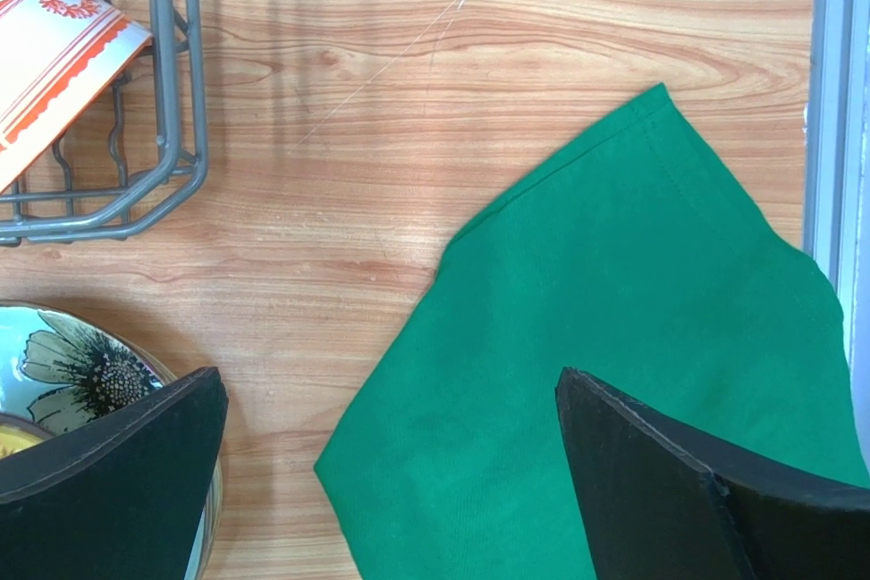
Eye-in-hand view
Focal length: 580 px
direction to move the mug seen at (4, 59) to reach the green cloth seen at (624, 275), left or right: right
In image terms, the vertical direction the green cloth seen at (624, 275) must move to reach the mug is up.
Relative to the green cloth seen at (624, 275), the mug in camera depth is closer.
